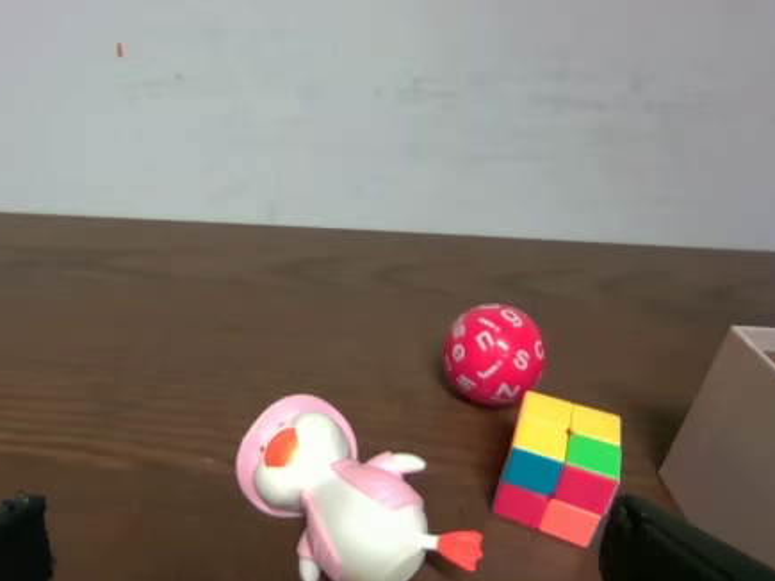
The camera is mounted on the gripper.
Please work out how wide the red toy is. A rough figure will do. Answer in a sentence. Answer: The estimated width of the red toy is 2 in.
